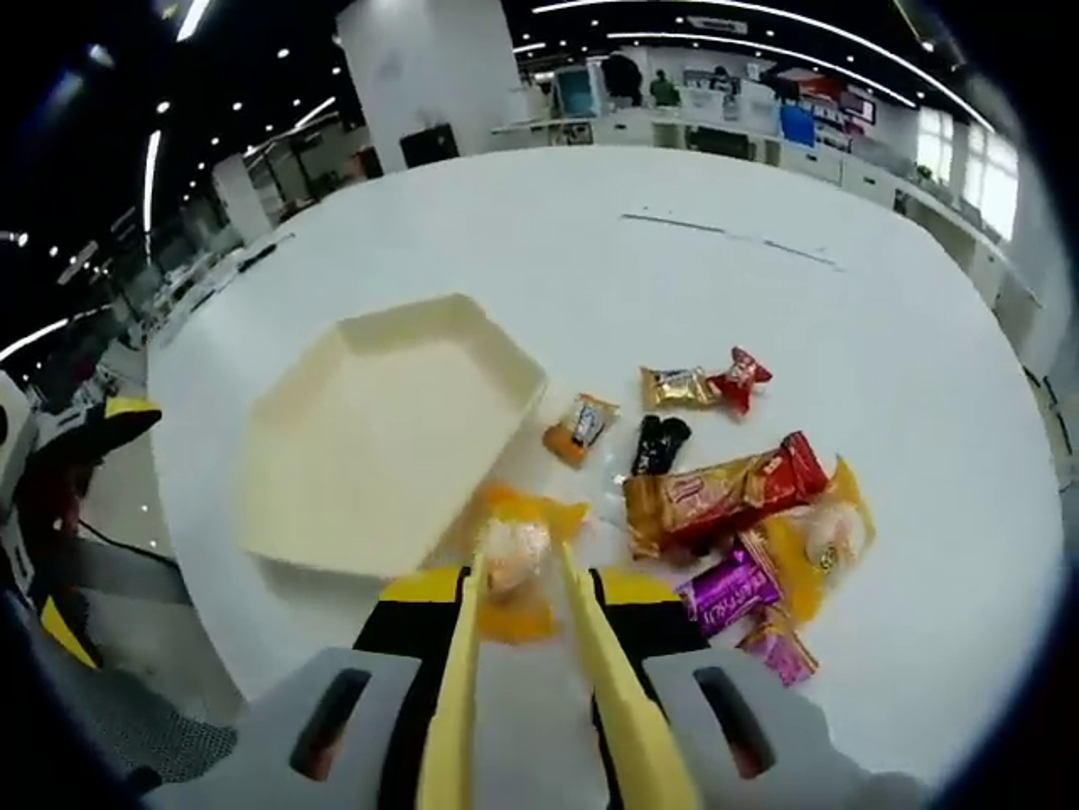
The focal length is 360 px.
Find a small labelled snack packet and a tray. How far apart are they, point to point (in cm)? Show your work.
Small labelled snack packet: pixel (570, 437), depth ≈ 18.4 cm
Tray: pixel (376, 437), depth ≈ 21.0 cm
Gap in the image plane ≈ 11.8 cm
Depth gap = 21.0 - 18.4 = 2.6 cm
Straight-line distance = √(gap in the image plane² + depth gap²) = √(11.8² + 2.6²) = 12.1 cm
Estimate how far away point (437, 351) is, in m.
0.25
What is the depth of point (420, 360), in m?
0.25
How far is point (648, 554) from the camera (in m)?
0.13
